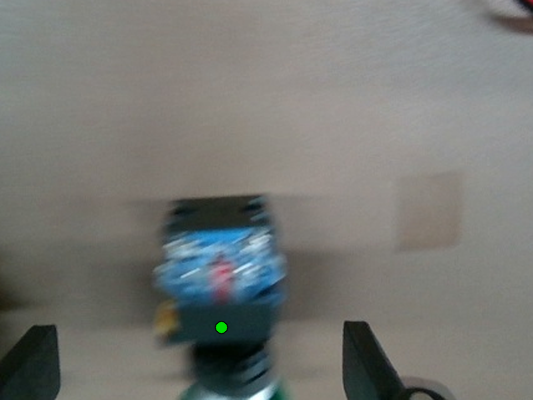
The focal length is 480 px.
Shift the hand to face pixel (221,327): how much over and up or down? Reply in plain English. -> 0.6 cm right and 0.8 cm up, then it's aligned.
